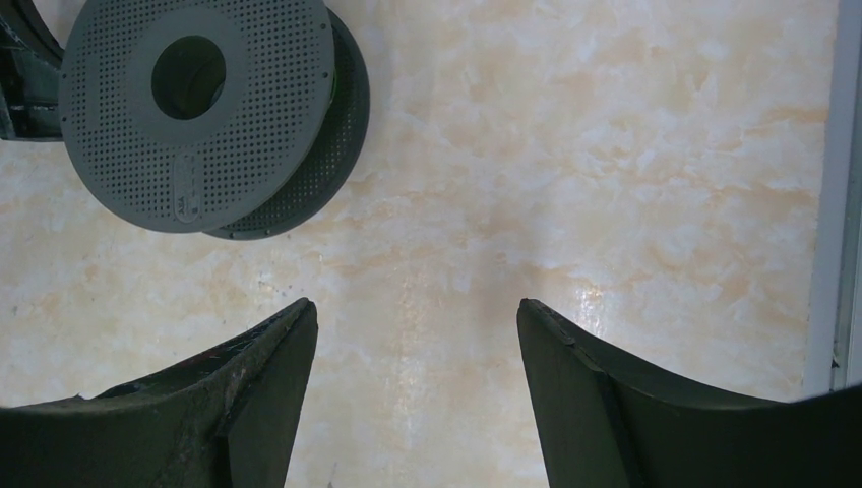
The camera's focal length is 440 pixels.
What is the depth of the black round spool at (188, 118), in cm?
29.4
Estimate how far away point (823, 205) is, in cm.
26.1
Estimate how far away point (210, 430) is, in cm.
7.6
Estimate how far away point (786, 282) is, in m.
0.261
